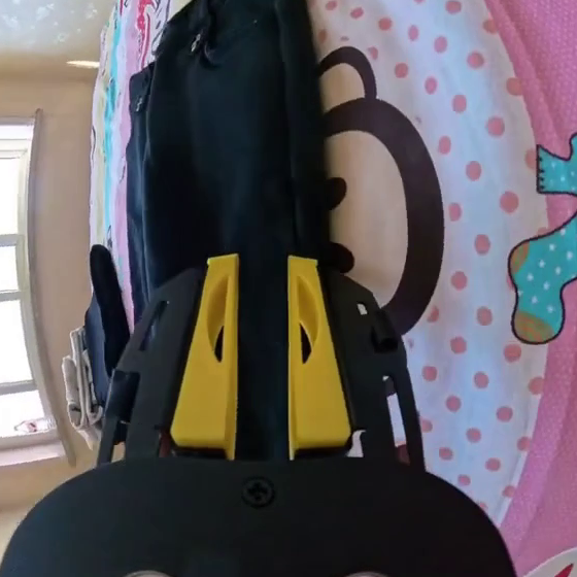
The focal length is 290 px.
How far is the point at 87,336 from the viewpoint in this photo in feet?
1.82

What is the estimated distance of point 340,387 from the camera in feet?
0.24

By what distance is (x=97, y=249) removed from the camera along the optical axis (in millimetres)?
468

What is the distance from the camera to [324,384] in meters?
0.07

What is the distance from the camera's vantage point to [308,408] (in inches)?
2.69

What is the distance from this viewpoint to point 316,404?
0.228 ft
